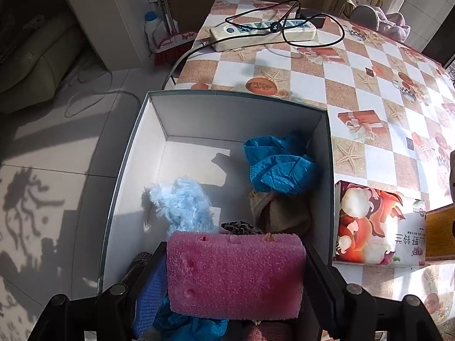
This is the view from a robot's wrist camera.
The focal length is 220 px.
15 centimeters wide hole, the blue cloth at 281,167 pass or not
Yes
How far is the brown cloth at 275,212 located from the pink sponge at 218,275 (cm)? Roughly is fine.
14
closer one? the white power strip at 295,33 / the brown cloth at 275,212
brown cloth
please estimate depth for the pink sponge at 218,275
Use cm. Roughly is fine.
10
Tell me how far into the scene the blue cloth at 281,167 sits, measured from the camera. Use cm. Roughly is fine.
21
